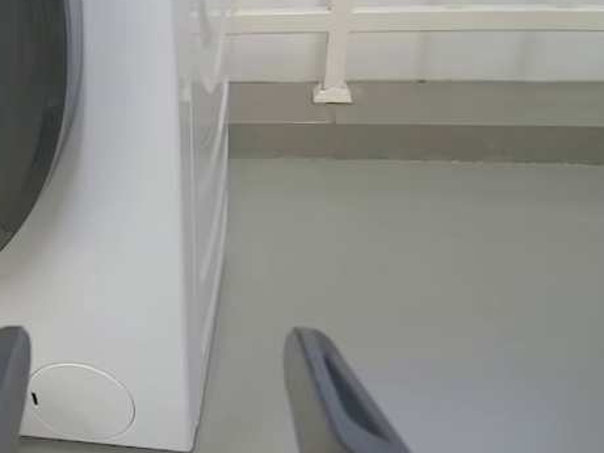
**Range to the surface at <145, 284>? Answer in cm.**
Approximately 48.4 centimeters.

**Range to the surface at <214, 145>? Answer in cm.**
Approximately 62.7 centimeters.

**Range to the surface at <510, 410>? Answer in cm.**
Approximately 70.9 centimeters.

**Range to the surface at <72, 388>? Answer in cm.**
Approximately 54.1 centimeters.

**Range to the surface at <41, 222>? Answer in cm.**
Approximately 45.5 centimeters.

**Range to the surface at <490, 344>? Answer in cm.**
Approximately 79.7 centimeters.

